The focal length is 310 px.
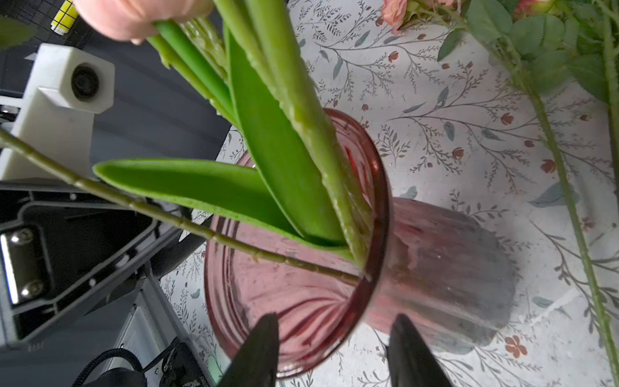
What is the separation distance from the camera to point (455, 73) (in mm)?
322

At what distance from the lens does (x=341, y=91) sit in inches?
17.37

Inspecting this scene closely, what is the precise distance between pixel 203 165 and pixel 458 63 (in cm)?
32.0

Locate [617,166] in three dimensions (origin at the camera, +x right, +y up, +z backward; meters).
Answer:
(0.228, 0.019, -0.209)

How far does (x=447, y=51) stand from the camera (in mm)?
333

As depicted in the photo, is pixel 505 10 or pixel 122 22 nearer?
pixel 122 22

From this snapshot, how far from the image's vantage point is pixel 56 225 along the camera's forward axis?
0.156 metres

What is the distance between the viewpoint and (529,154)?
0.256 meters

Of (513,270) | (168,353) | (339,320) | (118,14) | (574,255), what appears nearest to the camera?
(118,14)

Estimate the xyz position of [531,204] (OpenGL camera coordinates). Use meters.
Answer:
(0.187, -0.009, -0.247)

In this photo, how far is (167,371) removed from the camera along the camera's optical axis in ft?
1.669

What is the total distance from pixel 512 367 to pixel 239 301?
220 millimetres

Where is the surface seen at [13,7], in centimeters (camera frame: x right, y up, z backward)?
(-40.7, 24.4, -43.4)

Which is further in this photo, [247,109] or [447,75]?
[447,75]

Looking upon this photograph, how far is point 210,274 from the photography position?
0.149 m

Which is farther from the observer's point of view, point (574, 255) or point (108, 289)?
point (574, 255)

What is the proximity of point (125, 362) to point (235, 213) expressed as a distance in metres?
0.507

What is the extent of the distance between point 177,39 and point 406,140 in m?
0.304

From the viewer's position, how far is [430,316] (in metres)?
0.173

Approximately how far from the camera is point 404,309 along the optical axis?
158 millimetres

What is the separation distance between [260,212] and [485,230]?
0.692ft

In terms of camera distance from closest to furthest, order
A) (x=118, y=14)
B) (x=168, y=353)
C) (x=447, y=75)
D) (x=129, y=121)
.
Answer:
(x=118, y=14) → (x=447, y=75) → (x=168, y=353) → (x=129, y=121)

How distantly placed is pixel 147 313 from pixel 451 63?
65.4 cm
